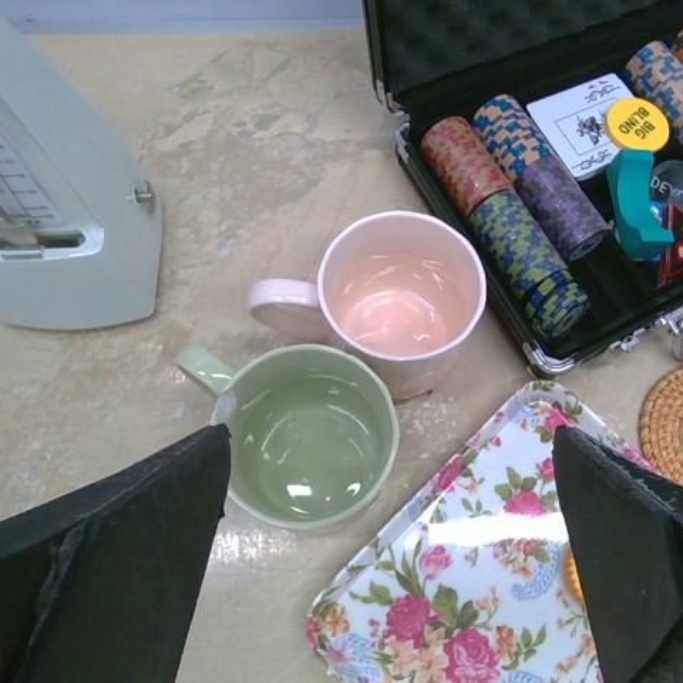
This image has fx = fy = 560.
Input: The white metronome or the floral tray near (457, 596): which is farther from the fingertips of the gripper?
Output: the white metronome
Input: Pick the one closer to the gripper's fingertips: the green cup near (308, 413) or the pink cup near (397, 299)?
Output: the green cup
